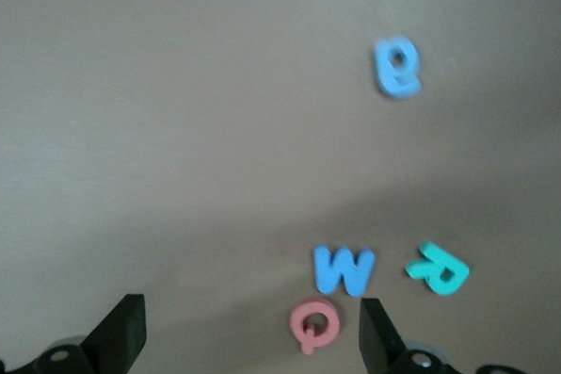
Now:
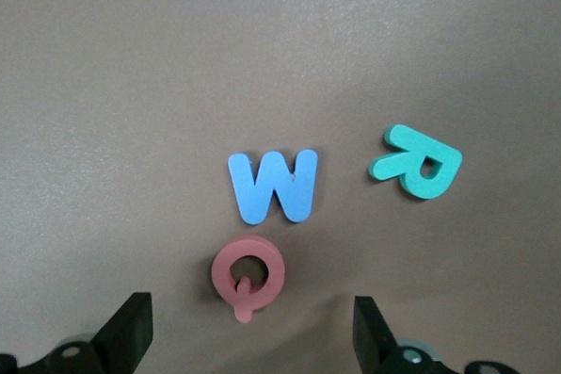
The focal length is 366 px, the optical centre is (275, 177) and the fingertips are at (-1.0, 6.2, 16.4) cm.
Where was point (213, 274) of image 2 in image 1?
[290, 320]
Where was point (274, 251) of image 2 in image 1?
[335, 311]
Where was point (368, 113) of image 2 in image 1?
[411, 232]
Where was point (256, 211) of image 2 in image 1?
[328, 285]
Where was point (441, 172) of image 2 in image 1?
[453, 280]
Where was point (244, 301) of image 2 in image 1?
[309, 341]
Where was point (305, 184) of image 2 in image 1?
[363, 272]
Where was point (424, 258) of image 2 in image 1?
[434, 331]
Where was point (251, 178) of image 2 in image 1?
[328, 263]
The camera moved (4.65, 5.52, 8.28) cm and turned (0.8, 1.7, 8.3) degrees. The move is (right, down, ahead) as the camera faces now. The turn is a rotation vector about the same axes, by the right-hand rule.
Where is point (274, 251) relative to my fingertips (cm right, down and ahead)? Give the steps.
Match in image 1: (335, 311)
Lens distortion: small
Without the rotation = (335, 311) rotated by (-0.8, -1.7, -8.3) degrees = (343, 307)
Parallax in x = 343 − 274 = 69 px
Pixels from centre = 343 − 275 = 68 px
Depth = (focal length × move right − pixels from centre × move ahead) ÷ parallax = (366 × 4.65 − 68 × 8.28) ÷ 69 = (1701.9 − 563.04) ÷ 69 = 1138.86 ÷ 69 = 16.5 cm
Right of the camera = (x − centre x) × depth ÷ focal length = (274 − 275) × 16.5 ÷ 366 = 0.0 cm
Down from the camera = (y − centre y) × depth ÷ focal length = (251 − 177) × 16.5 ÷ 366 = 3.3 cm
Offset = (right, down, depth) − fingertips = (0.0, 3.3, 16.5) − (-1.0, 6.2, 16.4) = (1.0, -2.9, 0.1) cm
Between the fingers? no
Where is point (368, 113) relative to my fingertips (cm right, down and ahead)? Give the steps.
Match in image 1: (411, 232)
Lens distortion: small
Without the rotation = (411, 232) rotated by (-0.8, -1.7, -8.3) degrees = (406, 217)
Parallax in y = 217 − 113 = 104 px
Pixels from centre = 217 − 177 = 40 px
Depth = (focal length × move down − pixels from centre × move ahead) ÷ parallax = (366 × 5.52 − 40 × 8.28) ÷ 104 = (2020.32 − 331.2) ÷ 104 = 1689.12 ÷ 104 = 16.2 cm
Right of the camera = (x − centre x) × depth ÷ focal length = (368 − 275) × 16.2 ÷ 366 = 4.1 cm
Down from the camera = (y − centre y) × depth ÷ focal length = (113 − 177) × 16.2 ÷ 366 = -2.8 cm
Offset = (right, down, depth) − fingertips = (4.1, -2.8, 16.2) − (-1.0, 6.2, 16.4) = (5.1, -9.0, -0.2) cm
Between the fingers? no
